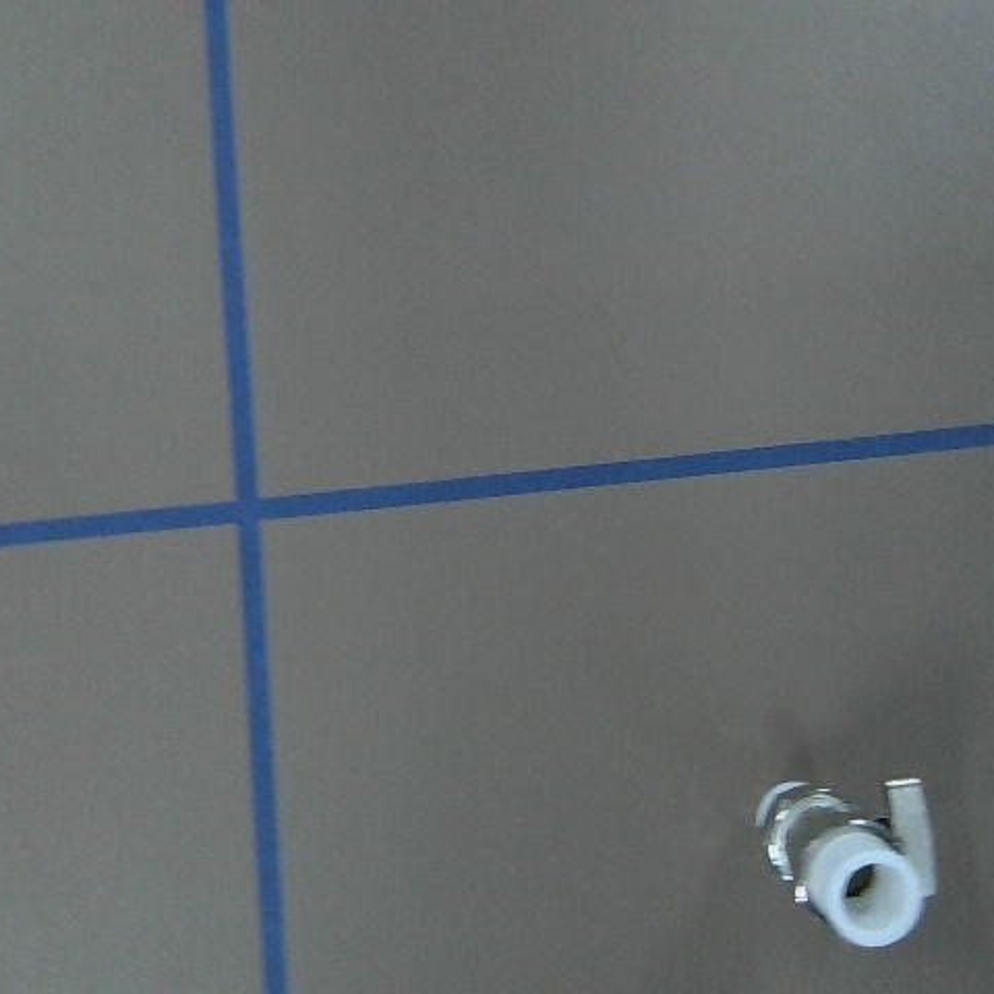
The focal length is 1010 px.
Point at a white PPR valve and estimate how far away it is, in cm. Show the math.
Pixel: (864, 870)
Opposite edges: (770, 864), (933, 861)
Size in pixels = sqrt((933 - 770)^2 + (864 - 861)^2) = 163 px
Real size ≈ 6.8 cm
Depth = focal length * real size / size in pixels = 1010 * 6.8 / 163 = 42.1 cm
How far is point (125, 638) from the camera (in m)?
0.434
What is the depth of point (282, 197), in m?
0.456
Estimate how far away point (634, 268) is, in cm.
45.9
